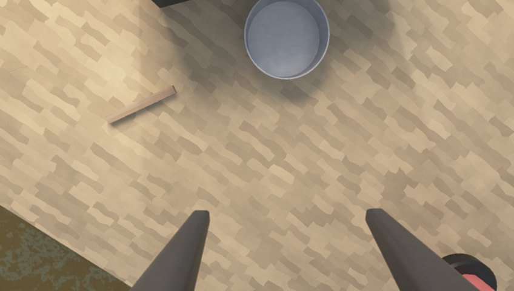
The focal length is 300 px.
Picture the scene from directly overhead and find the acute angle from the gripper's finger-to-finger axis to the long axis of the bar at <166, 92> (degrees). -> 24°
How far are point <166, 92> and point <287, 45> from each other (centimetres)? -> 14.9 centimetres
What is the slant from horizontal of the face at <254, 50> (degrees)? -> 0°
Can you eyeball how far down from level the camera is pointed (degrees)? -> 79°
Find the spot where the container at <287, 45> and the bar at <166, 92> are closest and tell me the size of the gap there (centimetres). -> 9.4 centimetres
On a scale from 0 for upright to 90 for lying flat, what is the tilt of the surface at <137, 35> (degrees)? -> 90°
